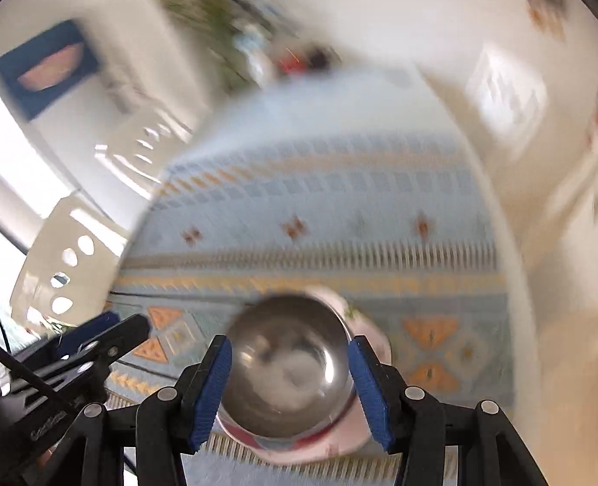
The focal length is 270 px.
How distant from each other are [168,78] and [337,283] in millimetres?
989

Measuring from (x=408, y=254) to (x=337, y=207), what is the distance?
0.143 meters

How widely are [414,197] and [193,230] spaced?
410mm

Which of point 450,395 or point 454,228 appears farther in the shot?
point 454,228

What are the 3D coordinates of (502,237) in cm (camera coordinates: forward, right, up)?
(33.7, 32.5, 2.0)

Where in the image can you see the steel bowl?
[289, 369]

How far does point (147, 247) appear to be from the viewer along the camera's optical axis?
50.3 cm

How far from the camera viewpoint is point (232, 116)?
0.790 metres

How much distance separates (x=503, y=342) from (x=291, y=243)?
34.5 cm

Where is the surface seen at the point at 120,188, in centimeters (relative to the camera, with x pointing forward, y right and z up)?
(109.5, -87.9, 30.1)

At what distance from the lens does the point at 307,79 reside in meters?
0.868

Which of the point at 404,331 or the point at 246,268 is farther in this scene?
the point at 246,268

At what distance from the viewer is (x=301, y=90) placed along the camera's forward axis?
0.805 meters

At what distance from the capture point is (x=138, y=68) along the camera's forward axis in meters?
0.738

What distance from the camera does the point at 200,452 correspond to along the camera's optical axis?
24.8cm

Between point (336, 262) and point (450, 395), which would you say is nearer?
point (450, 395)

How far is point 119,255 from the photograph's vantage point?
0.515m

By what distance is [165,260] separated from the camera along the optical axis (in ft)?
1.524
